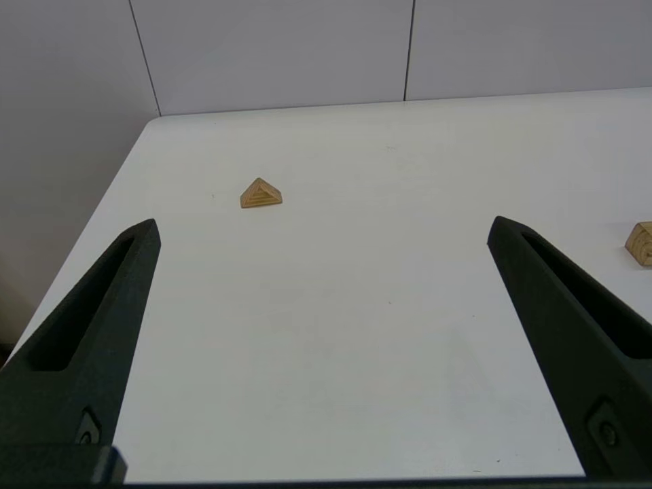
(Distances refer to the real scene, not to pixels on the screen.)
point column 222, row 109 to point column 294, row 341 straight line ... 48.6 centimeters
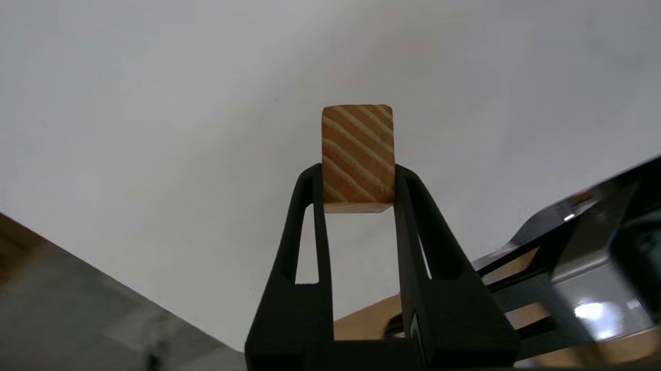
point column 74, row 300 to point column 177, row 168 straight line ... 189.4 centimeters
